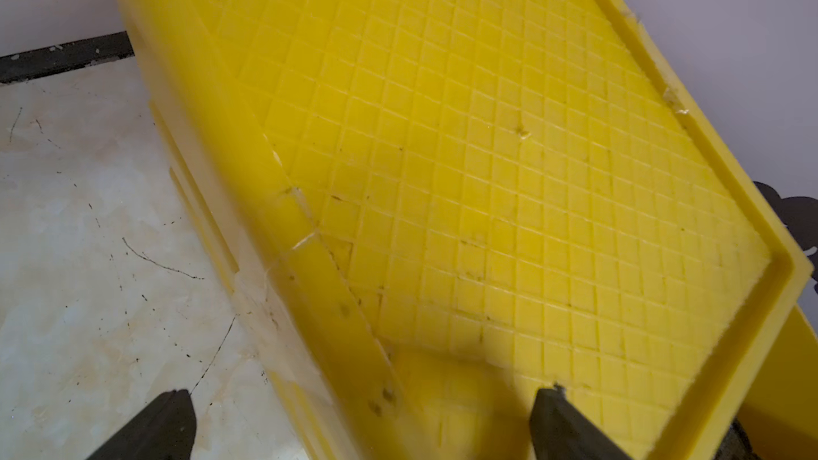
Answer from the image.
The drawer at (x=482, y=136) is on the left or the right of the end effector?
Right
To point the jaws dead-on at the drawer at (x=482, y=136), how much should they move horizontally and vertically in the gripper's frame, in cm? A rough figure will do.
4 centimetres right and 5 centimetres up
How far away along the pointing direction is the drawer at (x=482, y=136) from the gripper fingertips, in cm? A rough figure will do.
~5 centimetres
